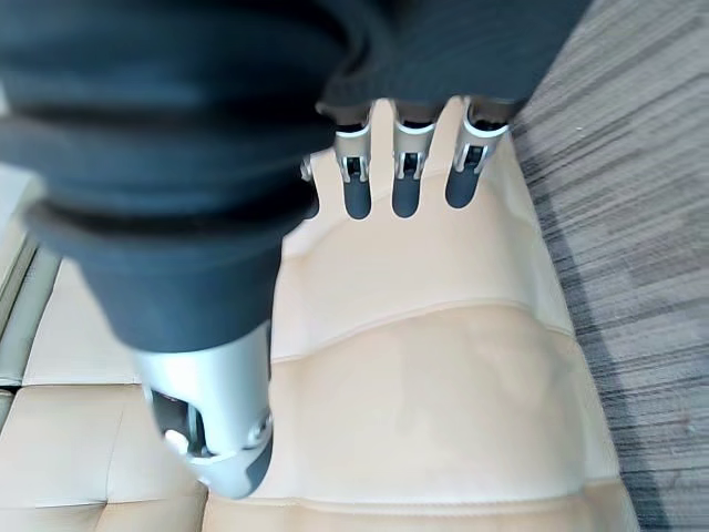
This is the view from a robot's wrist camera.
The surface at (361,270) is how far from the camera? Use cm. 47.9 cm
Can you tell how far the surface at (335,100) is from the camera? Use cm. 7.1 cm
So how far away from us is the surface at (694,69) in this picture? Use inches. 23.2 in
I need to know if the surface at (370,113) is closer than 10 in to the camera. yes
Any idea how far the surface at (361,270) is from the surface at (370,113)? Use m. 0.359 m
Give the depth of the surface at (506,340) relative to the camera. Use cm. 35.8 cm
